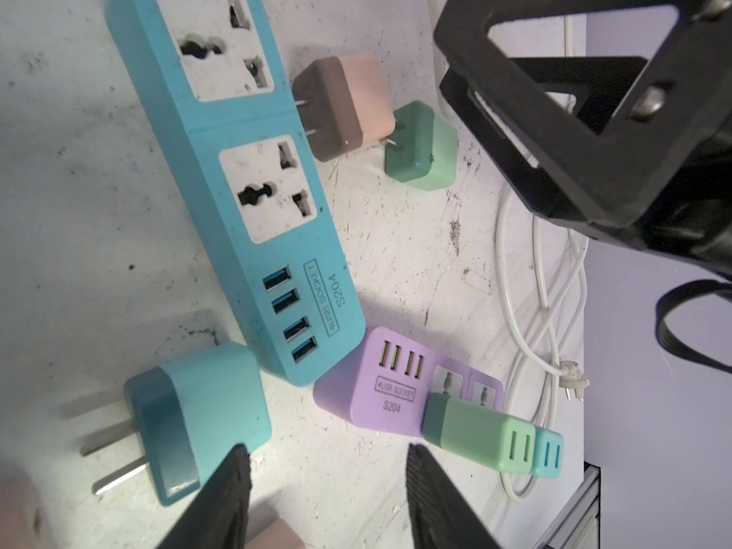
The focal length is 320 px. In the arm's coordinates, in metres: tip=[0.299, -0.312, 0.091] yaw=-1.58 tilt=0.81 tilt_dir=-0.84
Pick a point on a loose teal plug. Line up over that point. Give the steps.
Loose teal plug: at (201, 415)
Spot straight below the gripper: (258, 419)
Offset right in the picture ≈ -0.023 m
Offset up in the picture ≈ 0.007 m
Picture right, in the arm's axes = (cos(yaw), sin(yaw)) = (cos(-1.58), sin(-1.58)) = (-0.009, -1.000)
Picture up, in the arm's axes = (-sin(yaw), cos(yaw)) = (1.000, -0.009)
Move = offset right × picture right + offset up × picture up = -0.023 × (-0.009, -1.000) + 0.007 × (1.000, -0.009) = (0.007, 0.023) m
New position = tip + move = (0.299, -0.312) + (0.007, 0.023) = (0.306, -0.289) m
Length of the move = √(0.007² + 0.023²) = 0.024 m
Lined up before moving (within 0.02 m)? 0.024 ≥ 0.02, so no
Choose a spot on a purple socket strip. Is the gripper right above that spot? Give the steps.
Purple socket strip: at (359, 395)
Spot straight below the gripper: (258, 419)
Offset right in the picture ≈ 0.051 m
Offset up in the picture ≈ 0.001 m
Picture right, in the arm's axes = (cos(yaw), sin(yaw)) = (cos(-1.58), sin(-1.58)) = (-0.009, -1.000)
Picture up, in the arm's axes = (-sin(yaw), cos(yaw)) = (1.000, -0.009)
Move = offset right × picture right + offset up × picture up = 0.051 × (-0.009, -1.000) + 0.001 × (1.000, -0.009) = (0.001, -0.051) m
New position = tip + move = (0.299, -0.312) + (0.001, -0.051) = (0.300, -0.363) m
Length of the move = √(0.001² + (-0.051)²) = 0.051 m
Lined up (within 0.02 m)? 0.051 ≥ 0.02, so no
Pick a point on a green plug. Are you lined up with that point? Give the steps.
Green plug: at (477, 434)
Spot straight below the gripper: (258, 419)
Offset right in the picture ≈ 0.101 m
Offset up in the picture ≈ -0.019 m
Picture right, in the arm's axes = (cos(yaw), sin(yaw)) = (cos(-1.58), sin(-1.58)) = (-0.009, -1.000)
Picture up, in the arm's axes = (-sin(yaw), cos(yaw)) = (1.000, -0.009)
Move = offset right × picture right + offset up × picture up = 0.101 × (-0.009, -1.000) + (-0.019) × (1.000, -0.009) = (-0.020, -0.101) m
New position = tip + move = (0.299, -0.312) + (-0.020, -0.101) = (0.279, -0.413) m
Length of the move = √((-0.020)² + (-0.101)²) = 0.103 m
Lined up (within 0.02 m)? 0.103 ≥ 0.02, so no
